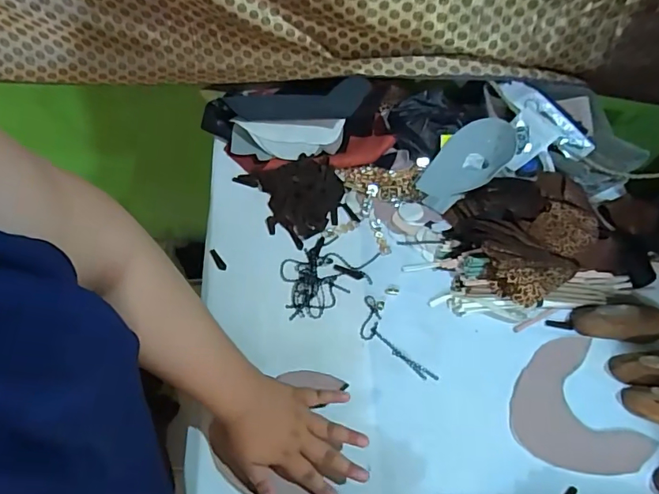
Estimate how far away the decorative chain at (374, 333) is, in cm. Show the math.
Endpoints: (366, 296), (427, 379)
True size ≈ 14.0 cm
Size in pixels = √((427 - 366)² + (379 - 296)²) = 103 px
Focal length ≈ 470 px
Depth = focal length × true size / size in pixels = 470 × 14.0 / 103 = 63.9 cm
